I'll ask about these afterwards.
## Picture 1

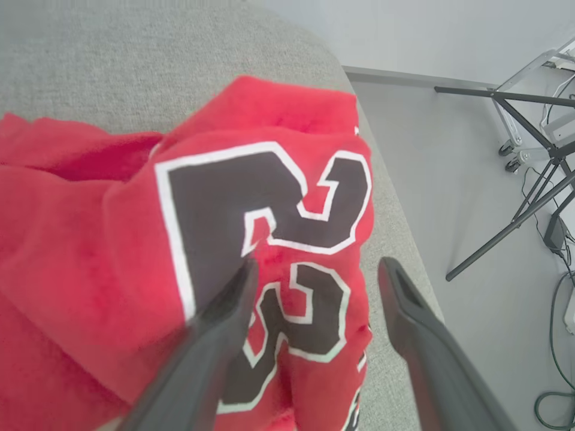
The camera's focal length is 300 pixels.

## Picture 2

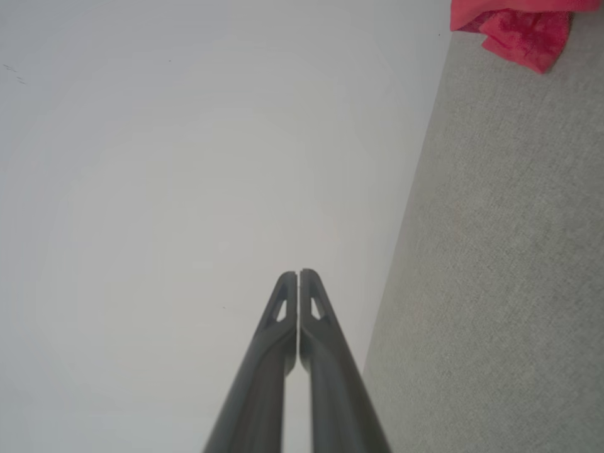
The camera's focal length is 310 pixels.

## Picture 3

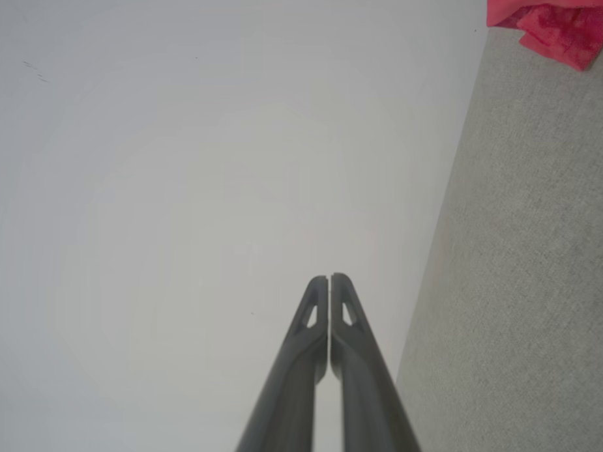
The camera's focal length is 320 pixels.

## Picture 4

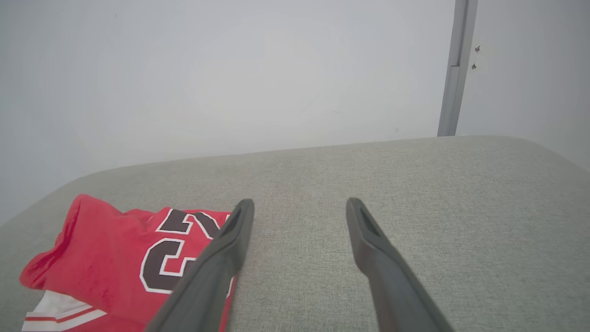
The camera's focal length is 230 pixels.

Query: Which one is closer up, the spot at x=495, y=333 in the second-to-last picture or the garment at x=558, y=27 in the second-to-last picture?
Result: The garment at x=558, y=27 in the second-to-last picture
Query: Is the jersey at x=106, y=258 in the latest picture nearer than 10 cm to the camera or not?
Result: No
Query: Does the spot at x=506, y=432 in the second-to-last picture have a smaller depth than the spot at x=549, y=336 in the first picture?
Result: Yes
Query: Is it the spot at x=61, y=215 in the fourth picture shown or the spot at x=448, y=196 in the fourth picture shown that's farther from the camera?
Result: The spot at x=61, y=215 in the fourth picture shown
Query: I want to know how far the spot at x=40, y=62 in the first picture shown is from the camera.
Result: 19.1 cm
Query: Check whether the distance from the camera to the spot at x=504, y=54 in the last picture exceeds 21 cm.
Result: Yes
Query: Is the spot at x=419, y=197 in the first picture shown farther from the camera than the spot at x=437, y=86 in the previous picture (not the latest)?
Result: Yes
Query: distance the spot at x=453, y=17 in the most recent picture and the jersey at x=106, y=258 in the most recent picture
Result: 70.6 cm
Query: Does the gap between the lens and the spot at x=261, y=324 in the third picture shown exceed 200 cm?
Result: No
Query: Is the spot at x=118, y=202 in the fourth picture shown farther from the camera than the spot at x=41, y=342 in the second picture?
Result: No
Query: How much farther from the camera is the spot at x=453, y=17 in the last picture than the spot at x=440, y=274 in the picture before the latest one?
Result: 8.4 cm
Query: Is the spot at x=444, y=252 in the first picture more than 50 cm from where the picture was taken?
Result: Yes
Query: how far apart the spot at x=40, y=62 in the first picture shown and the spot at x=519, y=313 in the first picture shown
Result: 141.6 cm
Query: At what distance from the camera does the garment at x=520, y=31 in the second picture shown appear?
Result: 17.4 cm
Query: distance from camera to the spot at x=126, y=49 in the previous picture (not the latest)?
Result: 48.3 cm
